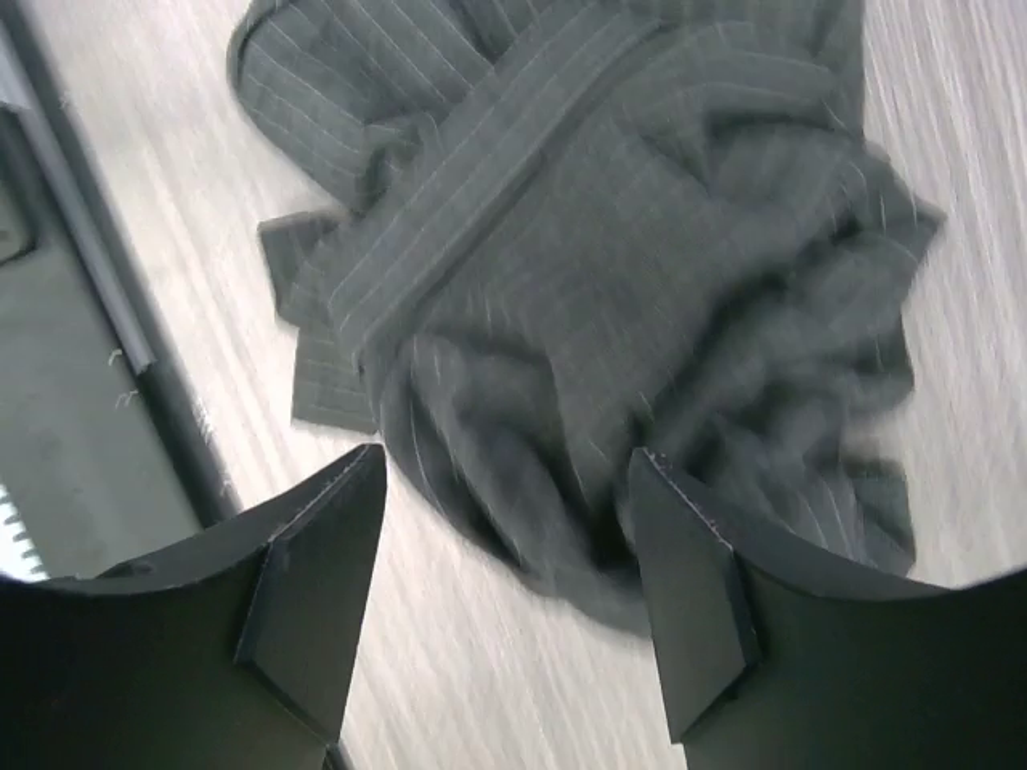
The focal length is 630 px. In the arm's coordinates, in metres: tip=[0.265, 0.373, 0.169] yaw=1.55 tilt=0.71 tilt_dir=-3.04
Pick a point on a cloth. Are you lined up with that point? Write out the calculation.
Cloth: pixel (629, 233)
Spot straight below the gripper: (529, 398)
Offset right in the picture ~ 0.034 m
Offset up in the picture ~ 0.059 m
Picture right, in the arm's axes = (cos(yaw), sin(yaw)) = (cos(1.55), sin(1.55)) = (0.021, 1.000)
Picture up, in the arm's axes = (-sin(yaw), cos(yaw)) = (-1.000, 0.021)
Move = offset right * picture right + offset up * picture up = 0.034 * (0.021, 1.000) + 0.059 * (-1.000, 0.021) = (-0.058, 0.035) m
Goal = tip + move = (0.265, 0.373) + (-0.058, 0.035) = (0.207, 0.408) m
Length of the move = sqrt((-0.058)**2 + 0.035**2) = 0.068 m
Lined up (within 0.02 m)? 0.068 >= 0.02, so no
